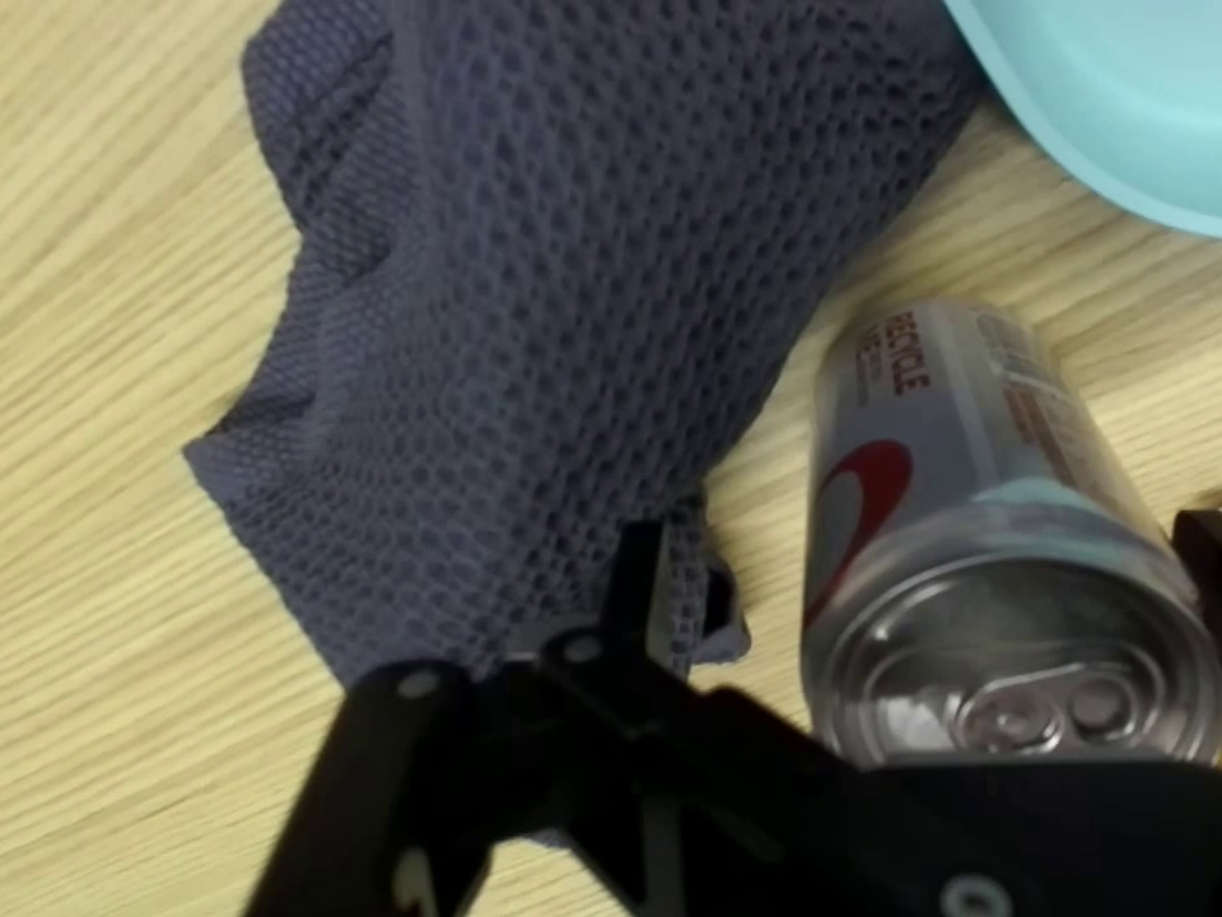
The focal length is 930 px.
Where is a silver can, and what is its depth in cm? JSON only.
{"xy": [1010, 641], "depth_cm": 12.2}
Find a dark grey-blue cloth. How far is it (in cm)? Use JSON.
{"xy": [591, 176], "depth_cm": 15.0}
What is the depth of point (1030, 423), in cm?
14.3
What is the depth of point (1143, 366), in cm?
20.9
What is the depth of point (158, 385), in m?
0.229
